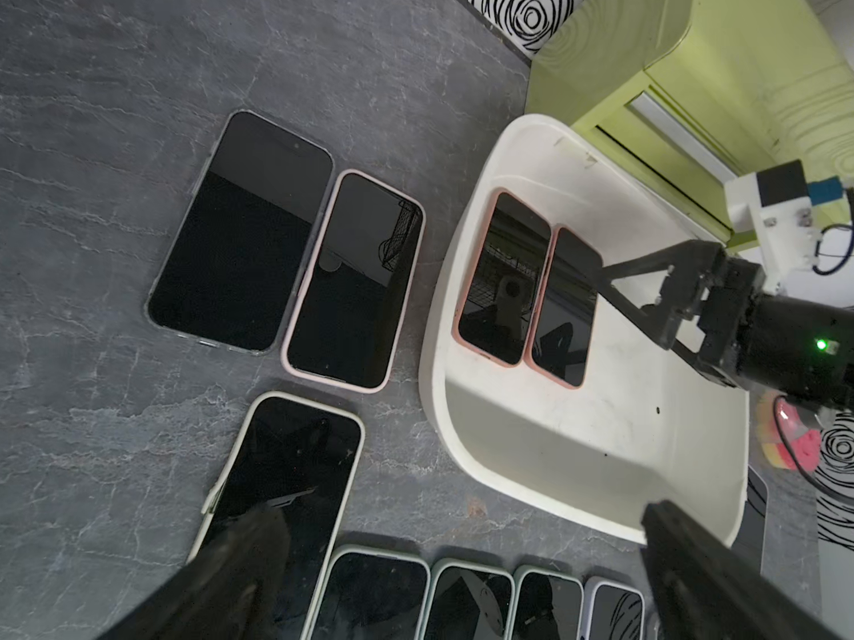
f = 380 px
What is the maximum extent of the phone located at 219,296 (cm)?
15.0 cm.
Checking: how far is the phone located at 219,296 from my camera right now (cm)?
24.0 cm.
